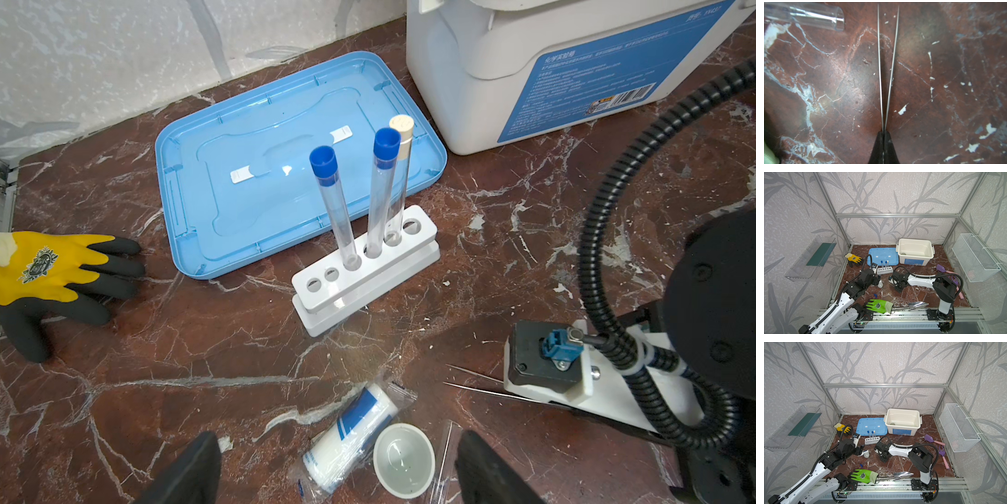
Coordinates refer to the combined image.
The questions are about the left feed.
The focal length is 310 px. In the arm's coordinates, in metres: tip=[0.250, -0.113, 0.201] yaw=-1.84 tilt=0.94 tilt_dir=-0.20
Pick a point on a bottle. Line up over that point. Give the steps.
Bottle: pixel (353, 429)
Where the gripper would land: (356, 445)
Gap right in the image ≈ -0.002 m
Gap up in the image ≈ 0.010 m
Image right, in the arm's axes = (cos(yaw), sin(yaw)) = (cos(-1.84), sin(-1.84)) = (-0.266, -0.964)
Image up, in the arm's axes = (-sin(yaw), cos(yaw)) = (0.964, -0.266)
Move = gap right * image right + gap up * image up = -0.002 * (-0.266, -0.964) + 0.010 * (0.964, -0.266) = (0.010, -0.001) m
Target = tip + move = (0.250, -0.113) + (0.010, -0.001) = (0.260, -0.114) m
Distance to move = sqrt(0.010^2 + (-0.001)^2) = 0.010 m
Lined up before the move (within 0.02 m)? 0.010 < 0.02, so yes
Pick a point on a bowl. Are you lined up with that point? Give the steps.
Bowl: pixel (404, 460)
Where the gripper would land: (356, 445)
Gap right in the image ≈ 0.037 m
Gap up in the image ≈ -0.010 m
Image right, in the arm's axes = (cos(yaw), sin(yaw)) = (cos(-1.84), sin(-1.84)) = (-0.266, -0.964)
Image up, in the arm's axes = (-sin(yaw), cos(yaw)) = (0.964, -0.266)
Move = gap right * image right + gap up * image up = 0.037 * (-0.266, -0.964) + (-0.010) * (0.964, -0.266) = (-0.019, -0.033) m
Target = tip + move = (0.250, -0.113) + (-0.019, -0.033) = (0.231, -0.146) m
Distance to move = sqrt((-0.019)^2 + (-0.033)^2) = 0.038 m
Lined up (within 0.02 m)? 0.038 >= 0.02, so no
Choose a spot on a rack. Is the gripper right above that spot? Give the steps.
Rack: pixel (366, 281)
Where the gripper would land: (356, 445)
Gap right in the image ≈ 0.015 m
Gap up in the image ≈ 0.126 m
Image right, in the arm's axes = (cos(yaw), sin(yaw)) = (cos(-1.84), sin(-1.84)) = (-0.266, -0.964)
Image up, in the arm's axes = (-sin(yaw), cos(yaw)) = (0.964, -0.266)
Move = gap right * image right + gap up * image up = 0.015 * (-0.266, -0.964) + 0.126 * (0.964, -0.266) = (0.117, -0.048) m
Target = tip + move = (0.250, -0.113) + (0.117, -0.048) = (0.367, -0.161) m
Distance to move = sqrt(0.117^2 + (-0.048)^2) = 0.126 m
Lined up (within 0.02 m)? 0.126 >= 0.02, so no
